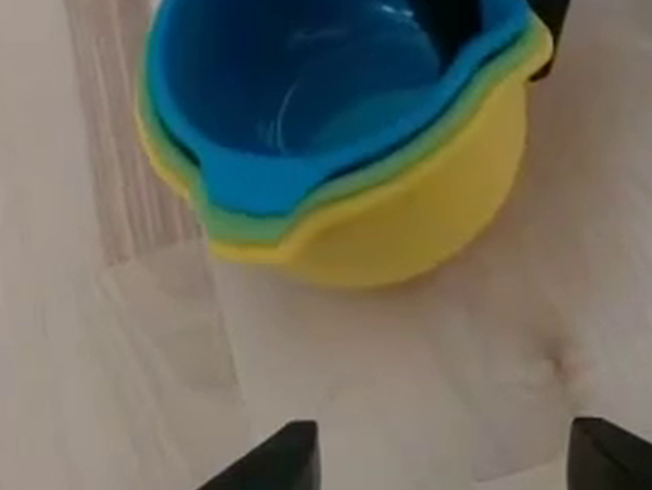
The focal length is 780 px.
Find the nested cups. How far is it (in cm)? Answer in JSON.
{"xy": [334, 107], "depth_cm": 17.6}
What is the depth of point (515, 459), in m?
0.170
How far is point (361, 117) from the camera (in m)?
0.174
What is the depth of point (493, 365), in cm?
17.5
